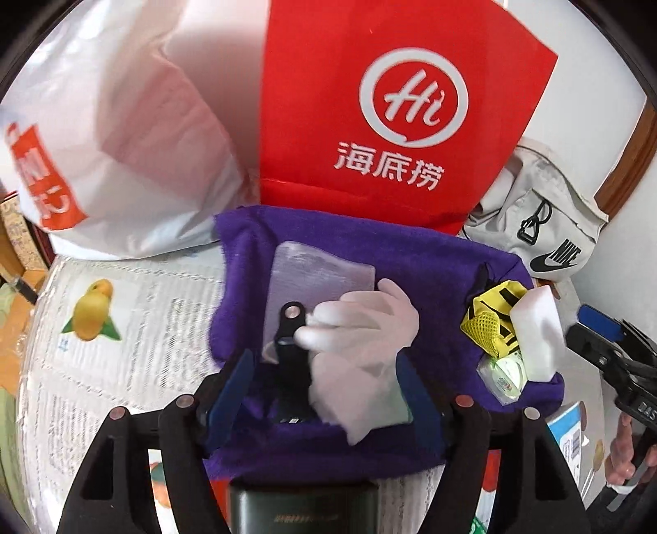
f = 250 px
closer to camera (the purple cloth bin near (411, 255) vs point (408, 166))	point (408, 166)
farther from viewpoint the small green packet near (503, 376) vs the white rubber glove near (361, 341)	small green packet
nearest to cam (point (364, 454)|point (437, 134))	point (364, 454)
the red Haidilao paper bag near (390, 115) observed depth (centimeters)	15.2
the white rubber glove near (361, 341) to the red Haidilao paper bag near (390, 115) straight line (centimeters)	16.4
